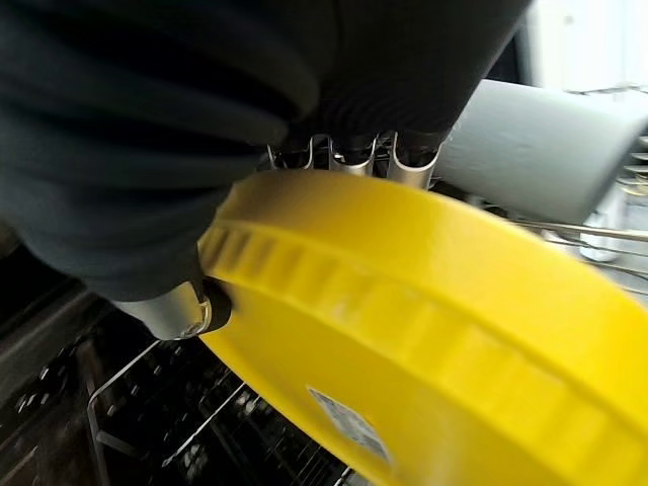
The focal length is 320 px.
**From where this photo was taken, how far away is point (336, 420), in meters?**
0.166 m.

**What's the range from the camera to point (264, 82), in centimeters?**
5.1 cm.

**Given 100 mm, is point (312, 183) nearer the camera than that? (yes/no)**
Yes.

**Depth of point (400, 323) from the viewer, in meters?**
0.064 m.

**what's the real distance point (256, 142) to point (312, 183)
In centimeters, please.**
2.2 cm.

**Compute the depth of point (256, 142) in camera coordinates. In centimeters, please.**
6.1 cm.

